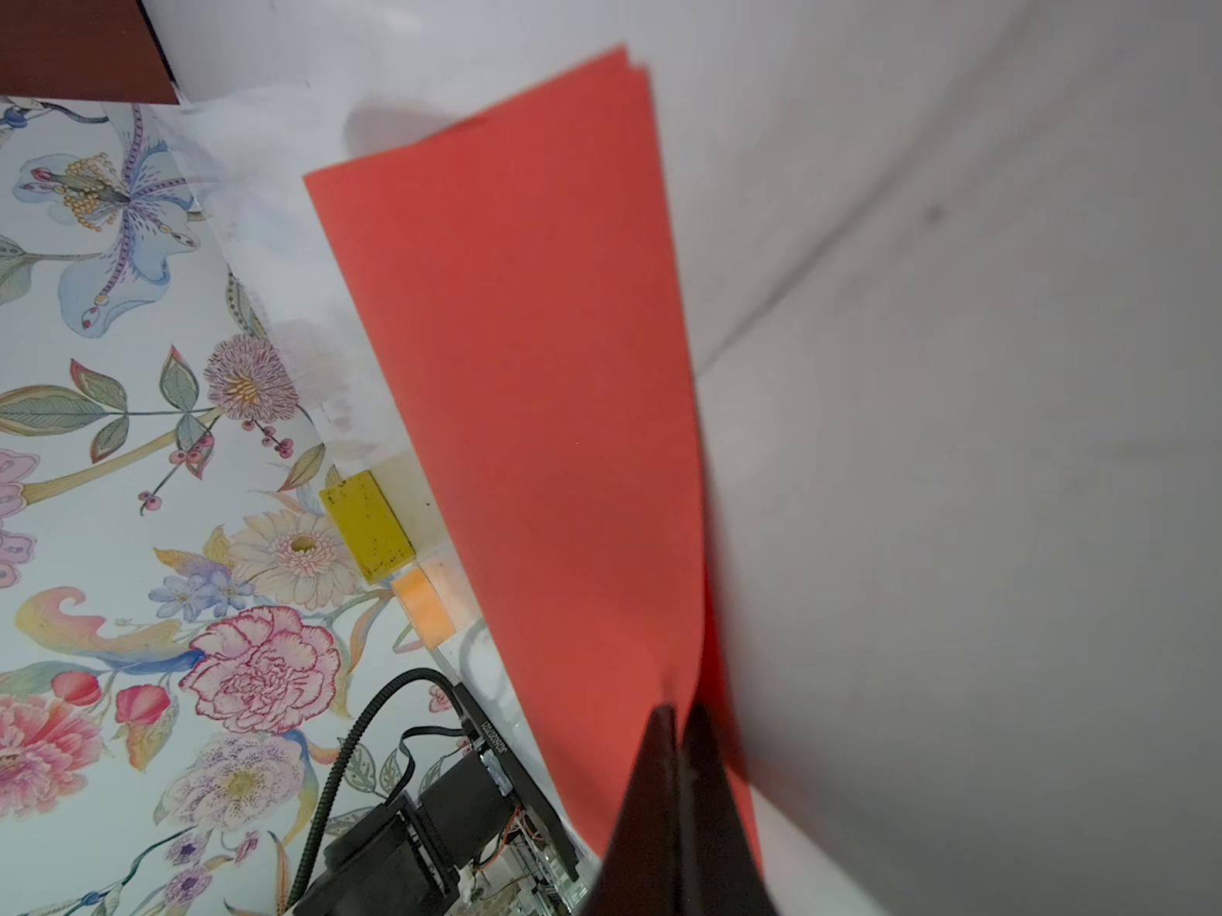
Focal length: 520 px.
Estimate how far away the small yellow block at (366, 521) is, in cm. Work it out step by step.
Physical size ≈ 6.1 cm
Edges: (344, 480), (393, 572)
Size in pixels = √((393 − 344)² + (572 − 480)²) = 104 px
Depth = focal length × physical size / size in pixels = 520 × 6.1 / 104 = 30.5 cm
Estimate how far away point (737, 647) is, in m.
0.07
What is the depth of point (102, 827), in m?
0.52
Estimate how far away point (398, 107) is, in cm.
8.1
